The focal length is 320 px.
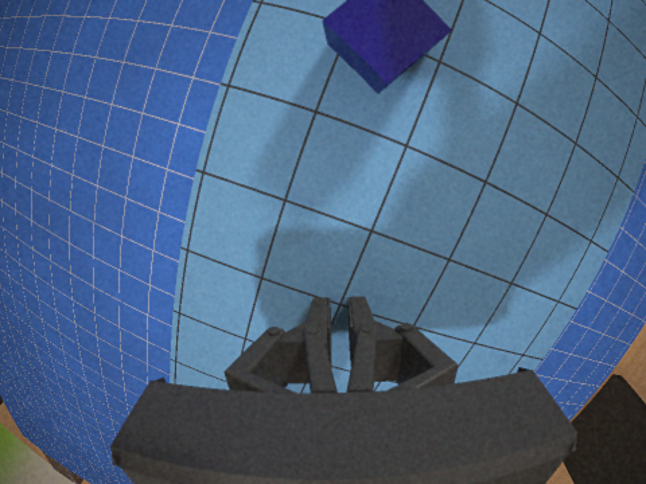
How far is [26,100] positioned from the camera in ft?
0.40

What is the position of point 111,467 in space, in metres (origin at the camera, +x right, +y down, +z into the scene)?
(-0.267, 0.275, 0.258)

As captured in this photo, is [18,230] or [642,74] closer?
[642,74]

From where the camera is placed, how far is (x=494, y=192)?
12.4 cm

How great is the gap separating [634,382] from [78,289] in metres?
2.50

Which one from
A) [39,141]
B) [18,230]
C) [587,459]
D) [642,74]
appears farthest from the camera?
[587,459]

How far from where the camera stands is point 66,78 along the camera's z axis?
11.7cm

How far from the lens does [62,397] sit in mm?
213

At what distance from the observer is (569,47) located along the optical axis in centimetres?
9.5

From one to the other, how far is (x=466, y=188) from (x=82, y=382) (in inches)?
12.25

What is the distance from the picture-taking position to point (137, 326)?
0.542 ft

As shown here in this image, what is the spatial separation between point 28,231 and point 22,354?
164 mm

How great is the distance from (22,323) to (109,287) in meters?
0.15

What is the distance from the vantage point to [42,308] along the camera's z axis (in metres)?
0.17

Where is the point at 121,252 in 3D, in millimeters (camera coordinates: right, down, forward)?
(-110, 5, 149)

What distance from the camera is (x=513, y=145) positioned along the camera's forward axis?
0.12 meters

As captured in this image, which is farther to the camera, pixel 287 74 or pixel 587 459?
pixel 587 459
